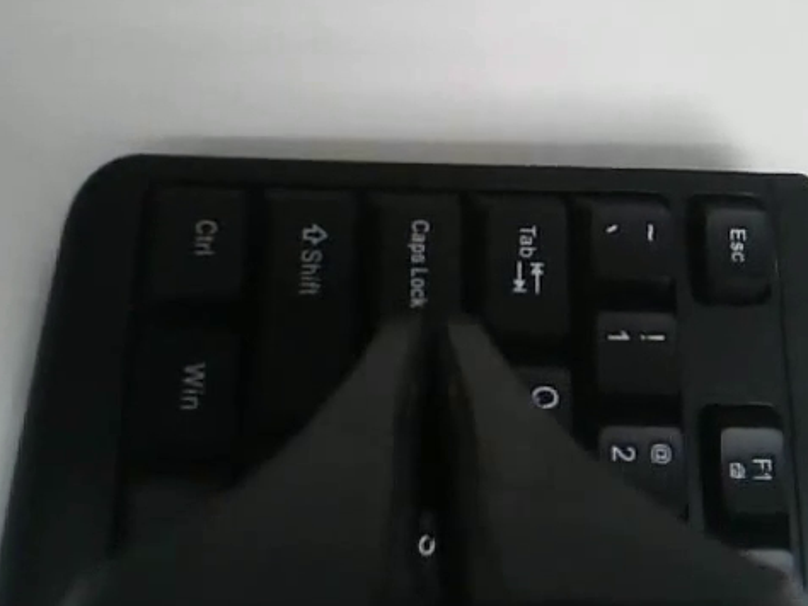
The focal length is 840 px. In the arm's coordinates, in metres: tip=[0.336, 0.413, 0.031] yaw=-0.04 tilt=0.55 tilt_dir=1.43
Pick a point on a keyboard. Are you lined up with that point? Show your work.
Keyboard: pixel (653, 302)
Where the gripper would land: (408, 400)
Offset right in the picture ≈ 0.041 m
Offset up in the picture ≈ 0.019 m
Picture right, in the arm's axes = (cos(yaw), sin(yaw)) = (cos(-0.04), sin(-0.04)) = (0.999, -0.040)
Picture up, in the arm's axes = (-sin(yaw), cos(yaw)) = (0.040, 0.999)
Move = offset right × picture right + offset up × picture up = 0.041 × (0.999, -0.040) + 0.019 × (0.040, 0.999) = (0.042, 0.017) m
New position = tip + move = (0.336, 0.413) + (0.042, 0.017) = (0.378, 0.430) m
Distance to move = √(0.042² + 0.017²) = 0.045 m
Lined up (within 0.02 m)? 0.045 ≥ 0.02, so no
